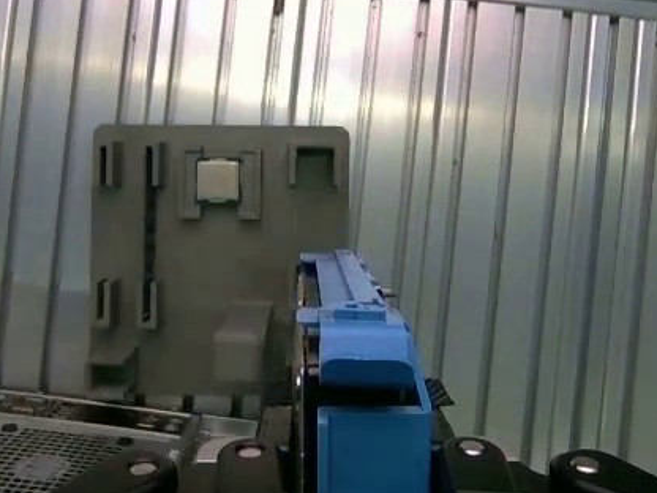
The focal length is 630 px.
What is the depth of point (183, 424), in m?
0.480
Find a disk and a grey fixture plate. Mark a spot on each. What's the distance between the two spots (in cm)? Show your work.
Disk: pixel (343, 318), depth ≈ 14.0 cm
Grey fixture plate: pixel (220, 255), depth ≈ 50.4 cm
Gap in the image plane ≈ 8.7 cm
Depth gap = 50.4 − 14.0 = 36.4 cm
Distance = √(gap in the image plane² + depth gap²) = √(8.7² + 36.4²) = 37.4 cm
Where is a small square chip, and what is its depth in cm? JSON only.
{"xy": [218, 182], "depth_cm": 49.4}
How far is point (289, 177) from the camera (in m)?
0.503
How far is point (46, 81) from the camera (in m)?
0.517
